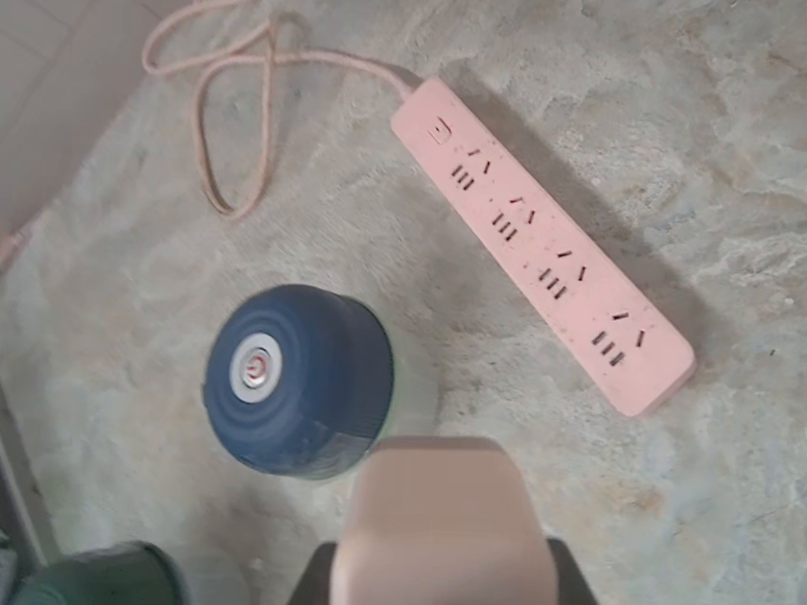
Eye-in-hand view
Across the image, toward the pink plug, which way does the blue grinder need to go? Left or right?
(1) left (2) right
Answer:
2
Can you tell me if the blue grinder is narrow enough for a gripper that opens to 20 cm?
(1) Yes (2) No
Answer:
1
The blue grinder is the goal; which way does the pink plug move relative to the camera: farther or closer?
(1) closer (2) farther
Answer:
2
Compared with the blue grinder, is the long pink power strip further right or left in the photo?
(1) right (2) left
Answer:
1
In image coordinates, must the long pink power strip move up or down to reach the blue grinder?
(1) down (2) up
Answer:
1
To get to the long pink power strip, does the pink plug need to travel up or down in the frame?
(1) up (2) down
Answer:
1
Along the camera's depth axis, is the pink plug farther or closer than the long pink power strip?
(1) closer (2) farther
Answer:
1
